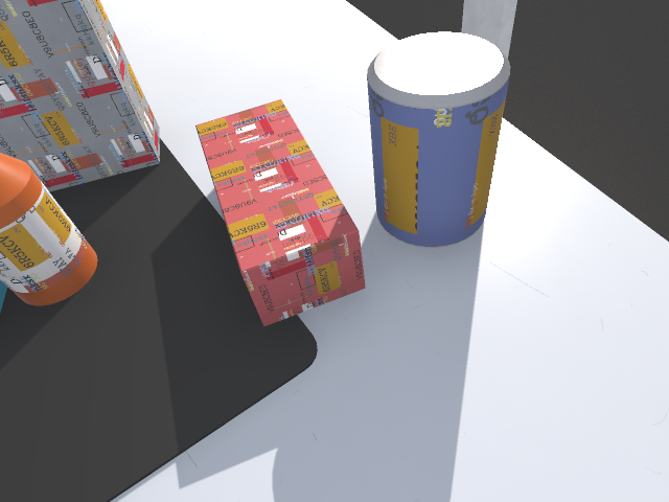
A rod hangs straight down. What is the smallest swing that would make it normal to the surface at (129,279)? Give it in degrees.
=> 0
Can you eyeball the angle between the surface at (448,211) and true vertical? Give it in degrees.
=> 0
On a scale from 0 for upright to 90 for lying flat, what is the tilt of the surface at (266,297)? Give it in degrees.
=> 0
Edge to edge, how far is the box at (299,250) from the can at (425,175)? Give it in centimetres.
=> 3.0
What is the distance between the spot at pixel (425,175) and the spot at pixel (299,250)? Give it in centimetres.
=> 8.1
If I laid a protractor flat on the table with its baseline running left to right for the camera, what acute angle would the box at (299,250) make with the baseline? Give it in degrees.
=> 69
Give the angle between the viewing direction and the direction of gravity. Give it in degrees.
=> 42
